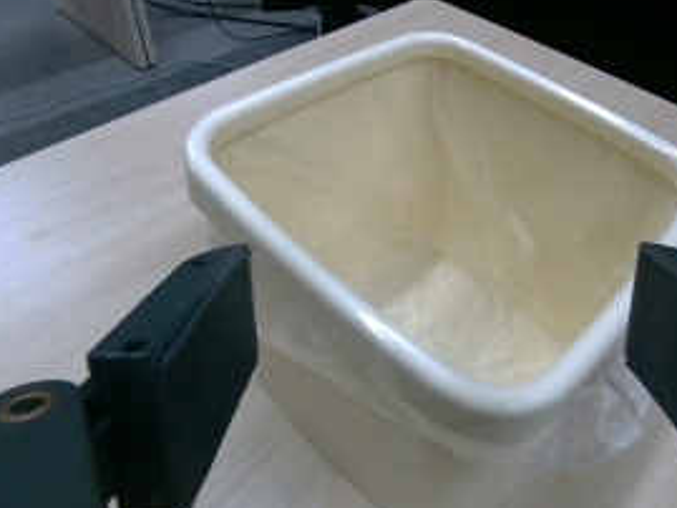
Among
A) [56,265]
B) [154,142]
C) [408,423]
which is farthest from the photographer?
[154,142]

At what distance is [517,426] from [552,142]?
6.12 inches

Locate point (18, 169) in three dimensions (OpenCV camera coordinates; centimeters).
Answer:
(-23.2, -6.2, 42.4)

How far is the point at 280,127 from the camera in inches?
9.06

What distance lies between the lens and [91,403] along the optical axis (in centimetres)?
7.1

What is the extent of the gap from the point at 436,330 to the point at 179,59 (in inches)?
64.98

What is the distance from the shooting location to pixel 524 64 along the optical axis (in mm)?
538

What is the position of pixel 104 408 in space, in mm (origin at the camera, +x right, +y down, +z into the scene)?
(-28, 19, 70)

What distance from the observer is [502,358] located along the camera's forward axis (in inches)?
12.05

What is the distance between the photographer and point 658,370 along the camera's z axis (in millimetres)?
87

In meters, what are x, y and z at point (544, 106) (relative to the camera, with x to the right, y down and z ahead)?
(0.095, -0.068, 0.241)

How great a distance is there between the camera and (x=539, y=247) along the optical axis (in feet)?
0.93

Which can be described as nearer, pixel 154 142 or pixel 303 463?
pixel 303 463

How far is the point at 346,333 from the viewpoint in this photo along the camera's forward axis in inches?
6.18

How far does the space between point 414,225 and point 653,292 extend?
0.25 metres

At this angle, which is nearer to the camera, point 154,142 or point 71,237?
point 71,237

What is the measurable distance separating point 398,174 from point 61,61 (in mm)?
1760

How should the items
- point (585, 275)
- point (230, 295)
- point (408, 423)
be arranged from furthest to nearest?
point (585, 275)
point (408, 423)
point (230, 295)

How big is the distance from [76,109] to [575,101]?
1605 mm

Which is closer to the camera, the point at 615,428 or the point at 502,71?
the point at 615,428

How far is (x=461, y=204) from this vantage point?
0.31 meters

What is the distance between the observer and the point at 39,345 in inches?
12.65

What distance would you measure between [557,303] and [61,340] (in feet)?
0.91
